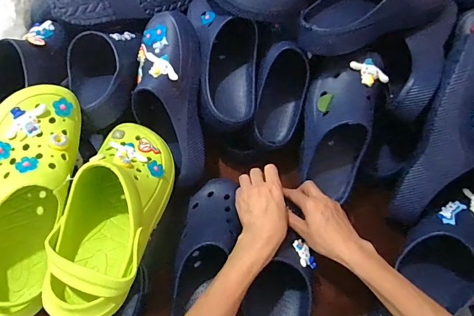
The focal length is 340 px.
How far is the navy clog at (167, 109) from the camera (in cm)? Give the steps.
Endpoints: (171, 11), (179, 188)
Physical size ≈ 28.1 cm
Size in the image = √((179 − 171)² + (188 − 11)²) = 177 px
Depth = focal length × physical size / size in the image = 340 × 28.1 / 177 = 54.0 cm
